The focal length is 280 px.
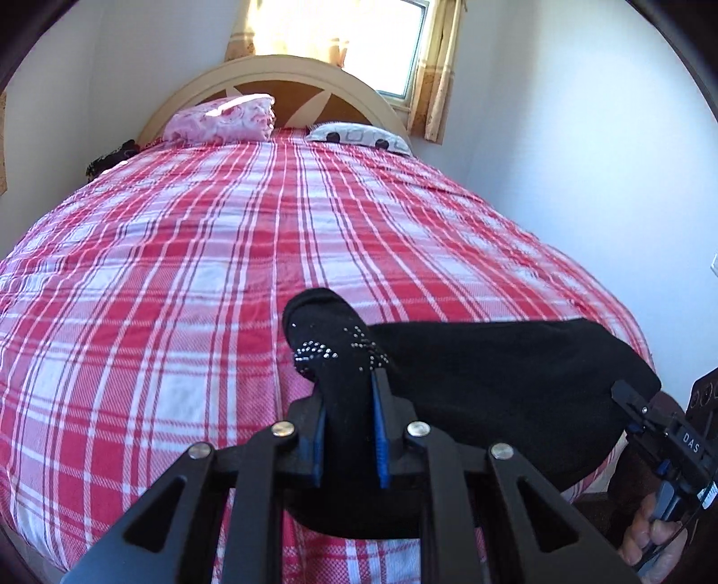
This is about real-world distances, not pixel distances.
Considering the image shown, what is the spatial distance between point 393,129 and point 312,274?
68.91 inches

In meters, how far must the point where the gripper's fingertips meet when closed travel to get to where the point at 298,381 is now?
0.098

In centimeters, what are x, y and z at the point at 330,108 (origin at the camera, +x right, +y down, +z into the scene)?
(-12.7, -126.6, 142.7)

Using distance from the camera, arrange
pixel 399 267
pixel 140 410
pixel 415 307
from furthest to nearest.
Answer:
pixel 399 267
pixel 415 307
pixel 140 410

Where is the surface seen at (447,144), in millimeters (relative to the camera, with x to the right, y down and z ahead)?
(741, -1242, 1760)

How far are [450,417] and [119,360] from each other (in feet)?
0.920

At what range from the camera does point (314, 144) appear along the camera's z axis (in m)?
1.133

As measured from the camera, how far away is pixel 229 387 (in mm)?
200

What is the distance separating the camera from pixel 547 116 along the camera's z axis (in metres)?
1.171

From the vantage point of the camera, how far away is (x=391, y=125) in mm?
1561

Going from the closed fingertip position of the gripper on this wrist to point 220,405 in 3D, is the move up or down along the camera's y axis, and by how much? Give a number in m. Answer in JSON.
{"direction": "down", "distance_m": 0.042}

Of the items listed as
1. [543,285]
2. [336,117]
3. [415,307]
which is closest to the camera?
[415,307]

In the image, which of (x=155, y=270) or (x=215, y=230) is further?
(x=215, y=230)

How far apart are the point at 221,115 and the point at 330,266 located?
1.183 metres

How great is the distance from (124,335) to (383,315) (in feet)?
0.866

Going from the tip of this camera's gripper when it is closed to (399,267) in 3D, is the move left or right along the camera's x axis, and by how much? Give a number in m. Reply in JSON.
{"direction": "right", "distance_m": 0.063}

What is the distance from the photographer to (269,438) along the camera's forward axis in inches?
2.80

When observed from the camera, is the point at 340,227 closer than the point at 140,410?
No

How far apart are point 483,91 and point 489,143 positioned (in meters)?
0.458

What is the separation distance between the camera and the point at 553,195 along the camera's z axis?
1328mm

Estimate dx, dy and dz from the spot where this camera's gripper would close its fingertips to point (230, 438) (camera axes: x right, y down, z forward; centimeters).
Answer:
(-8.6, 6.0, 3.9)

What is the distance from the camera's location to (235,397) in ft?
0.641

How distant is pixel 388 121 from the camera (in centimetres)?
154.4

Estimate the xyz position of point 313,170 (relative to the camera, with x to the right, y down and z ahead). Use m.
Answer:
(-0.108, -0.397, 0.733)

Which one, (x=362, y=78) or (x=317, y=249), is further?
(x=362, y=78)

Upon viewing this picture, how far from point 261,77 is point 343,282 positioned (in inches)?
66.95

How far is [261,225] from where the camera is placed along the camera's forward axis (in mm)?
413
